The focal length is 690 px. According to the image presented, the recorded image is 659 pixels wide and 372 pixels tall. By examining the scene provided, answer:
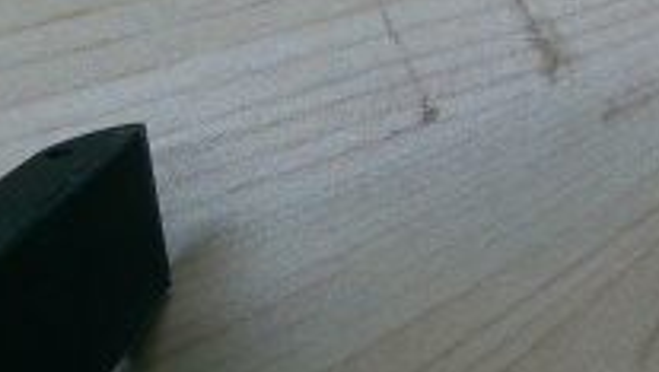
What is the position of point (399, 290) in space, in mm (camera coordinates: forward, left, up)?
(96, -10, -14)

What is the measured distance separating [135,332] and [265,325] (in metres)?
0.017

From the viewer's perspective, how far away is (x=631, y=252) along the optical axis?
9.3cm

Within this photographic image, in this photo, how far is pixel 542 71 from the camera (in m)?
0.105

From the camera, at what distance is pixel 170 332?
0.326 feet

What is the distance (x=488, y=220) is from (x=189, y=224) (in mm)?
43

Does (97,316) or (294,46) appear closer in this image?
(97,316)

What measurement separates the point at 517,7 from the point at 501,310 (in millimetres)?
50

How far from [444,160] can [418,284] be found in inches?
0.75

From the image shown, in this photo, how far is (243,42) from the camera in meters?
0.114

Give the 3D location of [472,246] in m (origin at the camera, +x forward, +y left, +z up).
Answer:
(0.097, -0.020, -0.009)

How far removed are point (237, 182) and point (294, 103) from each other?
0.050 feet

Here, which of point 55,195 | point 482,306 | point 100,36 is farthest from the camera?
point 100,36

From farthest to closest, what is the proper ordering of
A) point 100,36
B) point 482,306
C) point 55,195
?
point 100,36 > point 482,306 > point 55,195

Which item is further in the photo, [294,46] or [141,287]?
[294,46]

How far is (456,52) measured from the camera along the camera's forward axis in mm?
108

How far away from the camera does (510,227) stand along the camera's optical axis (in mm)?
97

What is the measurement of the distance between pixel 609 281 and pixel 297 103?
0.176ft

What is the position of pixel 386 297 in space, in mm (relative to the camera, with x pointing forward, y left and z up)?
(96, -8, -15)

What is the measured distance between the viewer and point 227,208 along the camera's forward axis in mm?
104

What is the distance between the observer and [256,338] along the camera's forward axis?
0.097 meters

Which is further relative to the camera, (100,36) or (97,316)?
(100,36)

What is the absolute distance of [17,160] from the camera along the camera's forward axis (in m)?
0.112
